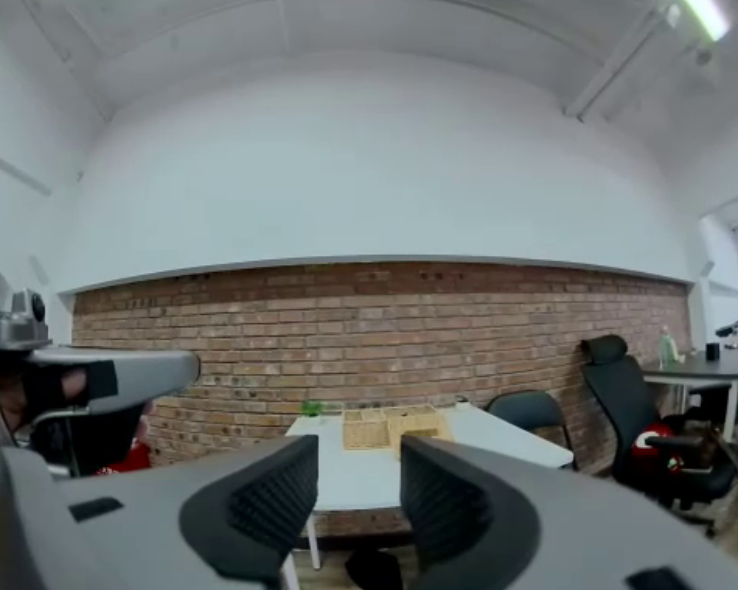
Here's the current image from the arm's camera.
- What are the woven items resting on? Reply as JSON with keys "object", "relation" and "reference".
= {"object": "woven items", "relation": "on", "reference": "white table"}
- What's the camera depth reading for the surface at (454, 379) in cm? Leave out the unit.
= 99.6
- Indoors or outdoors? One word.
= Indoors
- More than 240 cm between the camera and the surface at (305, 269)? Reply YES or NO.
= NO.
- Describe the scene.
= A gripper with two dark, ridged fingers points toward a white table holding woven, tan basket-like items and a bit of greenery. Behind the table is a brick wall with a plain white wall above it. Dark chairs and another desk are on the right.
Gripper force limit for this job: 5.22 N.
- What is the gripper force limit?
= The gripper force limit is 5.22 N.
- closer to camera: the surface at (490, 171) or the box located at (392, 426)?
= box located at (392, 426)
